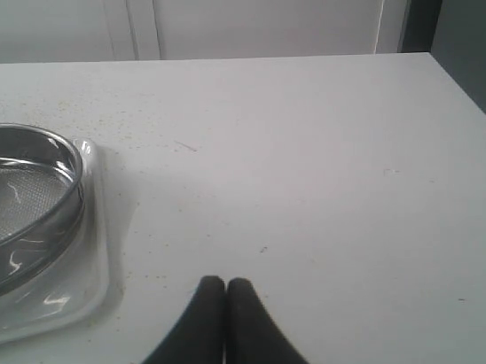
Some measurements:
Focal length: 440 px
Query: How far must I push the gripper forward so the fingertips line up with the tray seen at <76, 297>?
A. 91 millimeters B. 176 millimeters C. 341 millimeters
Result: B.
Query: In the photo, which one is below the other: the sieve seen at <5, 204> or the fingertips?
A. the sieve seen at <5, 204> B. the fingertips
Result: B.
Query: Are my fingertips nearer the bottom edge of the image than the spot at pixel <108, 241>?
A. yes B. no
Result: A.
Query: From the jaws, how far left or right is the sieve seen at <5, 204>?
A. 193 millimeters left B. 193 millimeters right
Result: A.
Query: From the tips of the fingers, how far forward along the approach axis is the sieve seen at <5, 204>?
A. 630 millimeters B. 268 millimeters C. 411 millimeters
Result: B.
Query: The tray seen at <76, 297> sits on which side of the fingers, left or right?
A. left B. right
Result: A.
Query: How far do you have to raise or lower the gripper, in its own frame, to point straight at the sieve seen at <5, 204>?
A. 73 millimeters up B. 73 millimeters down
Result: B.
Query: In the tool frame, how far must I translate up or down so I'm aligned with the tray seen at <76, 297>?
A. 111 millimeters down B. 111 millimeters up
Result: A.
